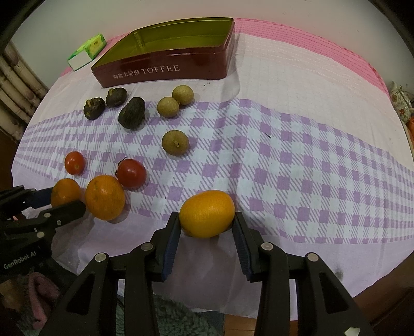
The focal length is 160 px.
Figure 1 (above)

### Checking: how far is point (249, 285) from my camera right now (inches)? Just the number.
4.1

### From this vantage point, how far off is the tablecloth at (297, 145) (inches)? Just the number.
5.6

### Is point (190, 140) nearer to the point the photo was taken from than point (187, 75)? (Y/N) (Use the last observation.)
Y.

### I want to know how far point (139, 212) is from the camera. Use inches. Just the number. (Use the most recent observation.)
5.4

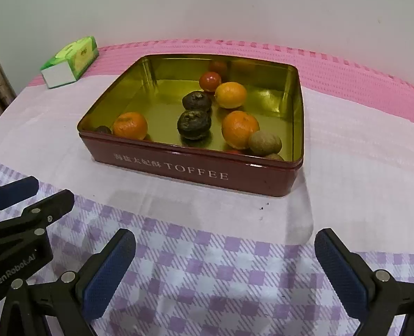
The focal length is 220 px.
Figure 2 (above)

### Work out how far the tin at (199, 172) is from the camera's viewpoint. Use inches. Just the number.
7.6

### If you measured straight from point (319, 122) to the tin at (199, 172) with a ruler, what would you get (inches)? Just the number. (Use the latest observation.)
6.8

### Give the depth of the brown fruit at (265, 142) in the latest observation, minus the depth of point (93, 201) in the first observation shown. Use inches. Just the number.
3.1

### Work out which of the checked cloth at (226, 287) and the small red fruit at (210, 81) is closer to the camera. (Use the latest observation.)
checked cloth

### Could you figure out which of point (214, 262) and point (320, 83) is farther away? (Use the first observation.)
point (320, 83)

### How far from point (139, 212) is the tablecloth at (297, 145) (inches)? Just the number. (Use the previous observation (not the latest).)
6.7

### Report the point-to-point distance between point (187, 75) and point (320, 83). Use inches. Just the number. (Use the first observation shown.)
8.1

